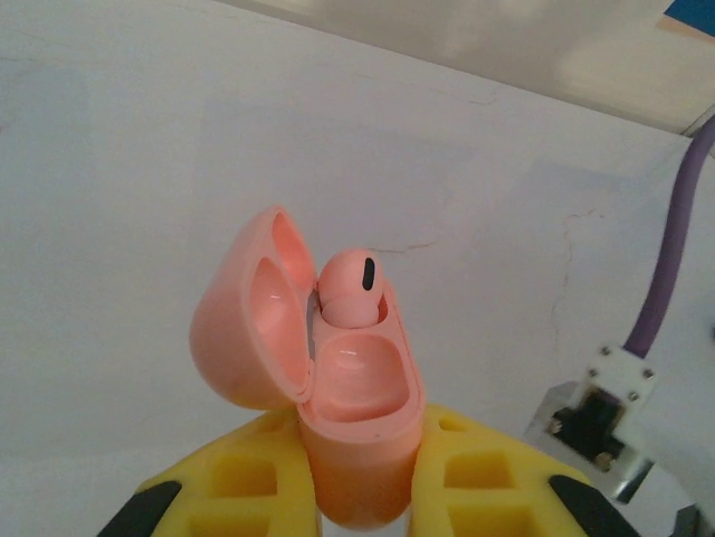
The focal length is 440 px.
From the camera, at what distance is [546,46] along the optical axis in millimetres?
562

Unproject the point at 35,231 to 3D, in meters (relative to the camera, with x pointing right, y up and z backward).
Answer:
(-0.158, 0.018, -0.213)

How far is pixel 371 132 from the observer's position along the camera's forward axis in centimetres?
37.5

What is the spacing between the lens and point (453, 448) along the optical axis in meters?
0.07

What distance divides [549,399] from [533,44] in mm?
532

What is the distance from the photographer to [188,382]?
198 millimetres

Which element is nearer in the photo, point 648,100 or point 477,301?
point 477,301

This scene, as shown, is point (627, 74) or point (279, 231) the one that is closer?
point (279, 231)

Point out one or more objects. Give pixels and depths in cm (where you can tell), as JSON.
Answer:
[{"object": "pink charging case", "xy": [360, 386], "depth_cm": 8.0}, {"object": "purple cable", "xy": [671, 269]}]

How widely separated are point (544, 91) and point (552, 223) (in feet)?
1.04

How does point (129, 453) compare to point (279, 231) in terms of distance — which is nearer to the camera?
point (279, 231)

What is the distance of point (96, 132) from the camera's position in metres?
0.26

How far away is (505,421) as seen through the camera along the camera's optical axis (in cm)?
25.0

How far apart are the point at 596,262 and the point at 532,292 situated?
10.3cm

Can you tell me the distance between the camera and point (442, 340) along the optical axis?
0.879ft

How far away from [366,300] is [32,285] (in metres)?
0.18

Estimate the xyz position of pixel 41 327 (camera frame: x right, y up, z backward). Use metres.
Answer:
(-0.137, -0.026, -0.189)

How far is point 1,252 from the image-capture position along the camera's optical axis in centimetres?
20.1
